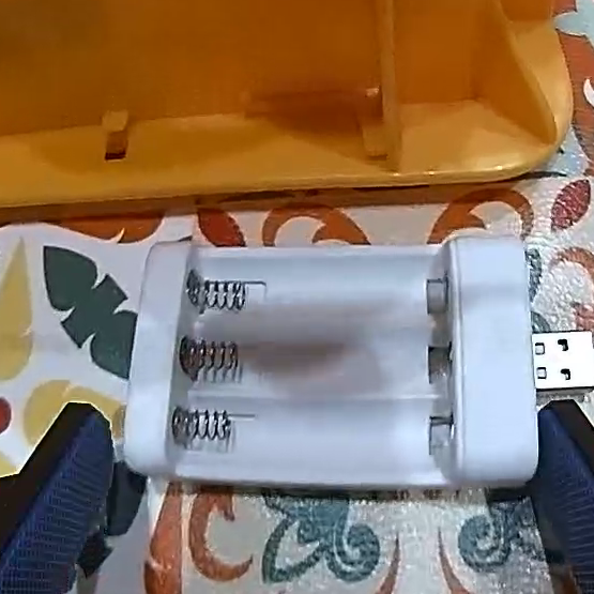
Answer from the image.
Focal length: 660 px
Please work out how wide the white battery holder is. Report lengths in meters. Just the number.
0.048

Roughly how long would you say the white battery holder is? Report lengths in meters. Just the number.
0.073

